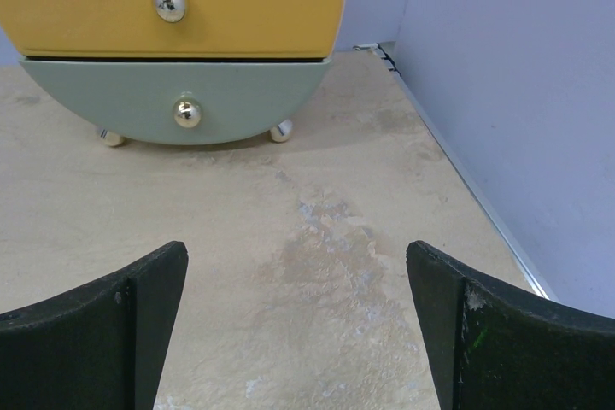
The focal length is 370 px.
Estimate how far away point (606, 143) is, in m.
0.258
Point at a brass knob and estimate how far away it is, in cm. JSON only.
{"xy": [188, 113], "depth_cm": 27.8}
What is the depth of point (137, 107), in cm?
28.1
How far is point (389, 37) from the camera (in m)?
0.509
